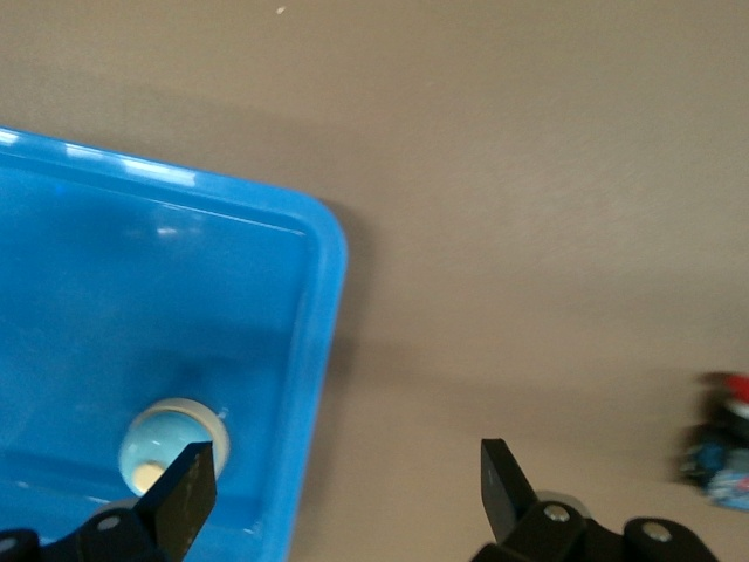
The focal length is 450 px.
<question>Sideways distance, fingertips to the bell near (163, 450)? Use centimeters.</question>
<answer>Left 11.5cm</answer>
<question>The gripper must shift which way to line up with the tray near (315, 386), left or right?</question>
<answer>Left</answer>
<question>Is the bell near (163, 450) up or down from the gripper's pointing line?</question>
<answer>Down</answer>
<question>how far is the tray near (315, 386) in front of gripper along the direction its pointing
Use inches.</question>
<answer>4.0in</answer>
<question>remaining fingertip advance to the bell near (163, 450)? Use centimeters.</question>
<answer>9.8cm</answer>
